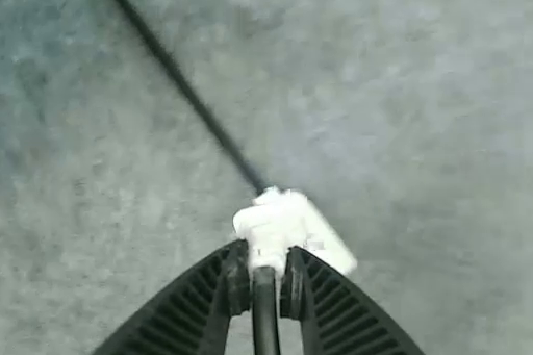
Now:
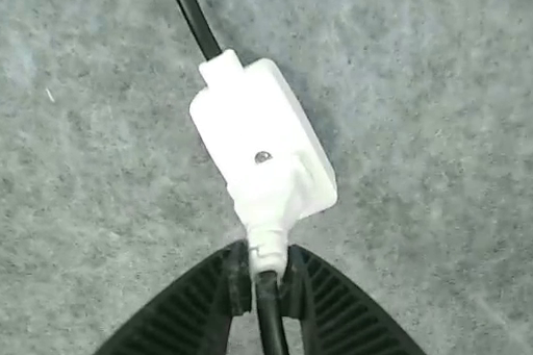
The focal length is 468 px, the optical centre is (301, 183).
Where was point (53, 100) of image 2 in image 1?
[170, 231]
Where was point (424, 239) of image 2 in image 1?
[397, 314]
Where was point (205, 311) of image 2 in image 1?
on the gripper
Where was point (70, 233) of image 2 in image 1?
hidden
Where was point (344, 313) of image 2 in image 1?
on the gripper
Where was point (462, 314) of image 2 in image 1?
out of view
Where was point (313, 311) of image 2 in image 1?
on the gripper
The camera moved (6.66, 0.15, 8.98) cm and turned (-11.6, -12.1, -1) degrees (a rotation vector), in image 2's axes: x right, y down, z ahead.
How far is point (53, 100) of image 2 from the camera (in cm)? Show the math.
In image 1: (170, 231)
Lens distortion: small
Corrected for the turn = (170, 231) rotated by (11.6, 12.1, 1) degrees = (272, 134)
Parallax in x = 272 − 53 = 219 px
Pixels from centre = 272 − 301 = -29 px
Depth = (focal length × move right − pixels from centre × move ahead) ÷ parallax = (468 × 6.66 − (-29) × 8.98) ÷ 219 = (3116.88 − (-260.42)) ÷ 219 = 3377.3 ÷ 219 = 15.4 cm
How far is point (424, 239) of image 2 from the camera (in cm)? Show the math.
In image 1: (397, 314)
Lens distortion: small
Corrected for the turn = (397, 314) rotated by (11.6, 12.1, 1) degrees = (499, 224)
Parallax in x = 499 − 424 = 75 px
Pixels from centre = 499 − 301 = 198 px
Depth = (focal length × move right − pixels from centre × move ahead) ÷ parallax = (468 × 6.66 − 198 × 8.98) ÷ 75 = (3116.88 − 1778.04) ÷ 75 = 1338.84 ÷ 75 = 17.9 cm
